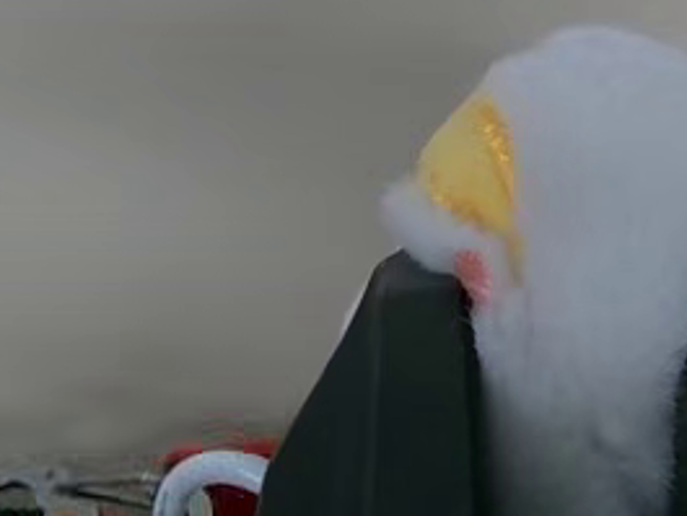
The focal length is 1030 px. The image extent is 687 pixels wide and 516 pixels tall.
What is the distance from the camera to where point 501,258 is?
0.235 ft

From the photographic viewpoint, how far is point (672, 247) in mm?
69

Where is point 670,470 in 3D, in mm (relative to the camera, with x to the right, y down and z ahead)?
(22, 14, 68)

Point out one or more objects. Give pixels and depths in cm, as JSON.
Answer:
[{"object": "white fluffy charm", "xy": [594, 245], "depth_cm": 6.8}]

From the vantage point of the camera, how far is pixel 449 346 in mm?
69

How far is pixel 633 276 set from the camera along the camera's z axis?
68 millimetres

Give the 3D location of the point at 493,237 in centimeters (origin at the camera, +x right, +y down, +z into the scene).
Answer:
(1.1, -0.2, 7.2)

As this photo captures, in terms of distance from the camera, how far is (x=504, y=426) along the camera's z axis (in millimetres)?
69

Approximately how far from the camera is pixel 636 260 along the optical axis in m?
0.068

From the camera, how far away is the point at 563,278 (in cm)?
6.9

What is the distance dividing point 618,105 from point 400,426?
28mm

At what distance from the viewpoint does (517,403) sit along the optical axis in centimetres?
6.9

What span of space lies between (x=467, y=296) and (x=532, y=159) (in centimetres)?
1.1
